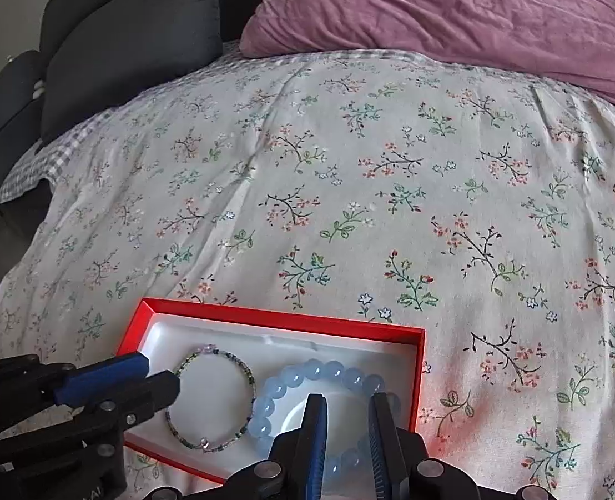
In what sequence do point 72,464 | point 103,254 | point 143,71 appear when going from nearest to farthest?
point 72,464 → point 103,254 → point 143,71

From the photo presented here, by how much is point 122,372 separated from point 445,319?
0.672 feet

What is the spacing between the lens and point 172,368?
19.2 cm

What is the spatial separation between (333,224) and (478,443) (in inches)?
7.92

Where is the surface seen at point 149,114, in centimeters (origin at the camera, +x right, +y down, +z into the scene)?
(-28.0, -24.9, 52.9)

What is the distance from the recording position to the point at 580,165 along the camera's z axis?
264mm

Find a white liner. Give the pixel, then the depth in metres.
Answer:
(399, 359), 0.161 metres

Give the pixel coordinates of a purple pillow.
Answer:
(447,4)

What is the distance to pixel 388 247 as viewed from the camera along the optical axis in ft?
0.859

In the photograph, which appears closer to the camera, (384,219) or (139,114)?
(384,219)

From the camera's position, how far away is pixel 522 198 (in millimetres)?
264

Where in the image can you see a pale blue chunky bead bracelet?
[325, 371]

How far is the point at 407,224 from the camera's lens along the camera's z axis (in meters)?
0.271

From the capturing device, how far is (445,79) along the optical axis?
14.91 inches

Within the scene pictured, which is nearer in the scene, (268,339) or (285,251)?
(268,339)

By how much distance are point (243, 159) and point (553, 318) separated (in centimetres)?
34.3

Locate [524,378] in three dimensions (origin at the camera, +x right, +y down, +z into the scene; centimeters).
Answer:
(13.6, 7.6, 17.2)

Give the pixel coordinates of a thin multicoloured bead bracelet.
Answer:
[214,350]

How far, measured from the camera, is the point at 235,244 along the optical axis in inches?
11.85

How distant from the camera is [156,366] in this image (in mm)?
195

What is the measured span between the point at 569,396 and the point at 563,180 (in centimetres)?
21.6
